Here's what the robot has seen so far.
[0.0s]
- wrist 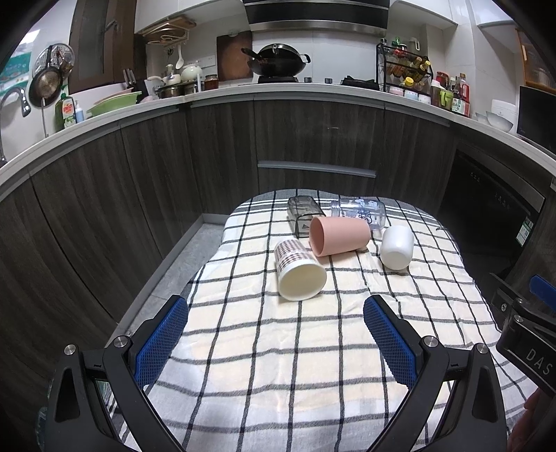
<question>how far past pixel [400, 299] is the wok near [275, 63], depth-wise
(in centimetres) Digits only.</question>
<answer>51.9</answer>
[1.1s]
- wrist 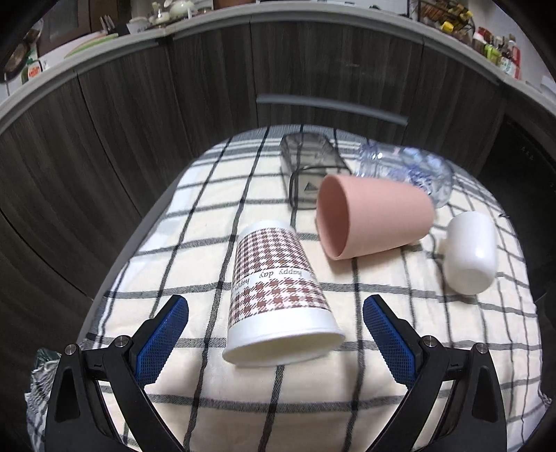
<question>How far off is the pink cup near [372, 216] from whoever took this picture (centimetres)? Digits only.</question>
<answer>14.7</answer>
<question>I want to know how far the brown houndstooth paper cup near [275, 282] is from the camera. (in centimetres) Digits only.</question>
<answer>11.4</answer>
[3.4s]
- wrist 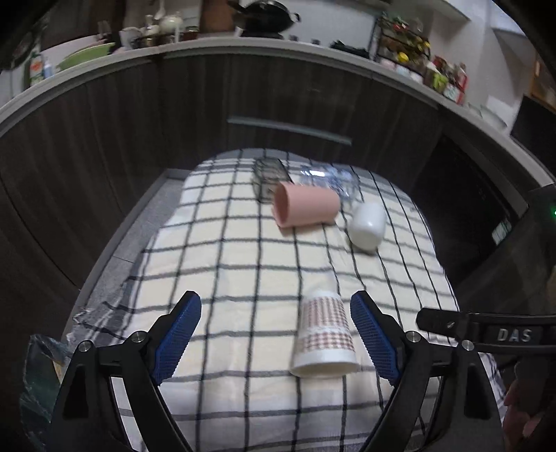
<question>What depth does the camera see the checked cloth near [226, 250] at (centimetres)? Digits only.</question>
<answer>32.1</answer>
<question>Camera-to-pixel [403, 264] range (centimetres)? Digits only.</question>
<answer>35.1</answer>
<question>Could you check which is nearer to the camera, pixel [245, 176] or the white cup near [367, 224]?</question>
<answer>white cup near [367, 224]</answer>
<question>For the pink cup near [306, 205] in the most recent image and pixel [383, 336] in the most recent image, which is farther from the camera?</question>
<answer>pink cup near [306, 205] in the most recent image</answer>
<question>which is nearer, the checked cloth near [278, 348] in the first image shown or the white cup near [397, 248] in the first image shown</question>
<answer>checked cloth</answer>
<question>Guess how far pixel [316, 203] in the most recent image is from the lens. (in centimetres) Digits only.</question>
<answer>34.3</answer>
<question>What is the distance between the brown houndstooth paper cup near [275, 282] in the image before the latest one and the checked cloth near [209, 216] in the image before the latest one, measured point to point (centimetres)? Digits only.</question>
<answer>14.7</answer>
